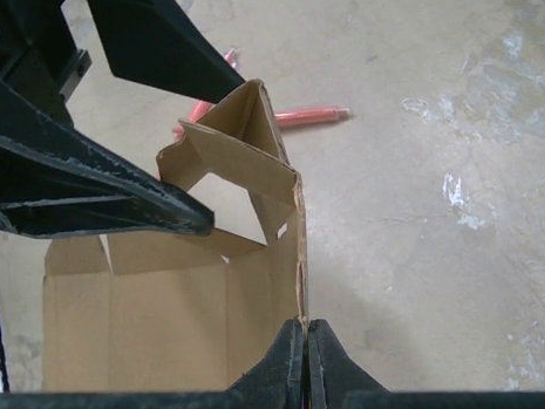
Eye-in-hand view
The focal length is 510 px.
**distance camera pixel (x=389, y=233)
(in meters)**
About 0.344 m from the camera.

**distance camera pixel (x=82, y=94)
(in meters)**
About 0.520 m from the camera.

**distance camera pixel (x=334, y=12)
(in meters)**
About 0.455 m from the camera.

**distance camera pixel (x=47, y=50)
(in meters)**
About 0.230 m from the camera.

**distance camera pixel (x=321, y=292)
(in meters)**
About 0.342 m from the camera.

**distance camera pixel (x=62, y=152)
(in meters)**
About 0.178 m from the camera.

